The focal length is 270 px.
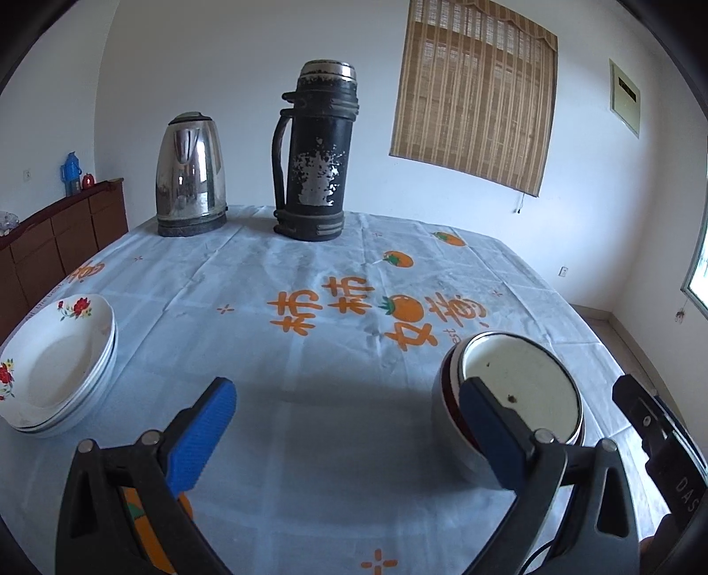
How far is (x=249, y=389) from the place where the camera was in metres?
0.20

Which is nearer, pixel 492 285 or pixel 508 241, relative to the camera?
pixel 492 285

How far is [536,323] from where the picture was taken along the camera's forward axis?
34.0 cm

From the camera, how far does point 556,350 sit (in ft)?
0.96

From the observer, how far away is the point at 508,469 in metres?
0.06

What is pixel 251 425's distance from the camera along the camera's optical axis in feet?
0.58

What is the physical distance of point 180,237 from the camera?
44.3 centimetres

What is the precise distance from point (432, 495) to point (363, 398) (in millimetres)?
98

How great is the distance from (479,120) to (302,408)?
1961 mm

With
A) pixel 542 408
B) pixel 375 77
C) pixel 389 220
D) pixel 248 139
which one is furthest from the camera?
pixel 248 139

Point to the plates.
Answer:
[53, 367]

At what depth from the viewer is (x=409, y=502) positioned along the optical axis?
140 mm

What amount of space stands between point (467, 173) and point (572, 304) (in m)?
1.79

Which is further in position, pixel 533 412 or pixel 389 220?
pixel 389 220

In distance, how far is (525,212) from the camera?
164.3 centimetres

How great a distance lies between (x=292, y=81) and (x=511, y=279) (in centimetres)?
167.5

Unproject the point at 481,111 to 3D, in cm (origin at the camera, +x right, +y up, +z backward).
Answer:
(90.4, 127.5, -130.3)

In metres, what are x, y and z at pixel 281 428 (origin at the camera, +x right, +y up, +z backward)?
(-0.047, -0.092, -0.179)
